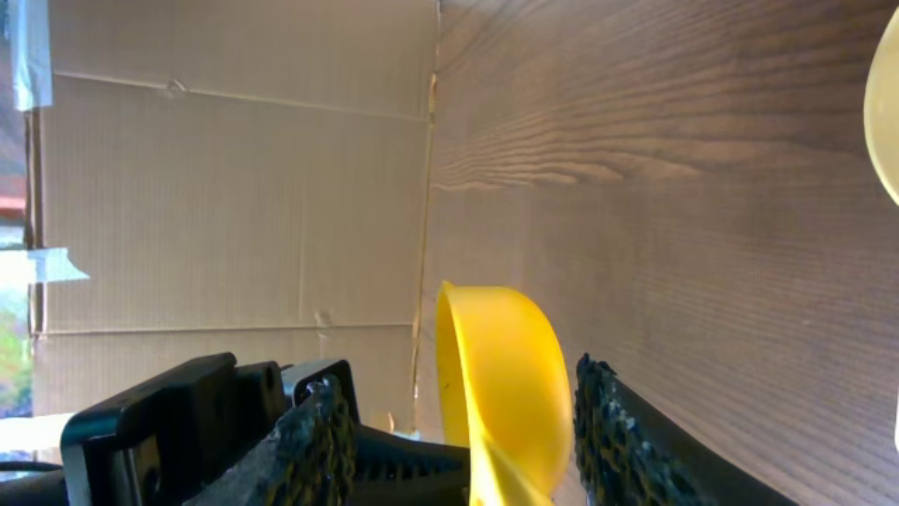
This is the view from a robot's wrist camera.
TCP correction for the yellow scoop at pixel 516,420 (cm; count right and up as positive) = (+1.7, -1.2)
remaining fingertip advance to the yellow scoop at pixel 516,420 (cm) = 1.2
